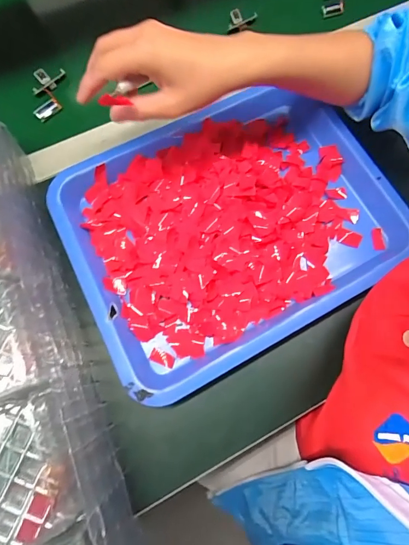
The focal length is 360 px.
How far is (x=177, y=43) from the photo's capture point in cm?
27.1

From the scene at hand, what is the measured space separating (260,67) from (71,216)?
239mm

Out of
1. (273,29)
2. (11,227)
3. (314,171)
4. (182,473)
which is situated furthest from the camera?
(273,29)

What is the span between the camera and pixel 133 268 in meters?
0.384

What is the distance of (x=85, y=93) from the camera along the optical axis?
28.9 cm

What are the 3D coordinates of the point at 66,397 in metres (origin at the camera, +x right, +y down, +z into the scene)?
(-0.104, 0.093, 0.300)

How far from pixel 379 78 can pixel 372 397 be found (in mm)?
279

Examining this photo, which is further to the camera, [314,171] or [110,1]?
[110,1]

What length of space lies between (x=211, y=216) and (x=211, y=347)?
13.3 centimetres

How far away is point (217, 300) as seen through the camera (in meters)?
0.373

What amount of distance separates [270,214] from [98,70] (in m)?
0.212

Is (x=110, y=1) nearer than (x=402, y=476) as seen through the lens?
No

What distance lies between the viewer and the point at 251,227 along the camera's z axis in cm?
38.1

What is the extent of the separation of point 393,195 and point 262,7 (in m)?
0.523

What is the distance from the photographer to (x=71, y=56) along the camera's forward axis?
1261mm

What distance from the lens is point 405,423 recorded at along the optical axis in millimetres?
210

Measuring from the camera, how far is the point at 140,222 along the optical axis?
1.314 ft

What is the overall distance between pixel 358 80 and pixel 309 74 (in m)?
0.056

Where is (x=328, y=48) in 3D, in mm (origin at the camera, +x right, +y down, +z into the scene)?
(112, -202, 297)

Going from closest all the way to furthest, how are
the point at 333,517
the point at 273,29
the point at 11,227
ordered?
the point at 333,517
the point at 11,227
the point at 273,29

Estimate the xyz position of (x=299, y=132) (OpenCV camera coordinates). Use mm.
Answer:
(121, -178, 431)

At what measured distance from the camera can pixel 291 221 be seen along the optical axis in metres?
0.380

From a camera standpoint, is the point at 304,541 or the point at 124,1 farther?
the point at 124,1
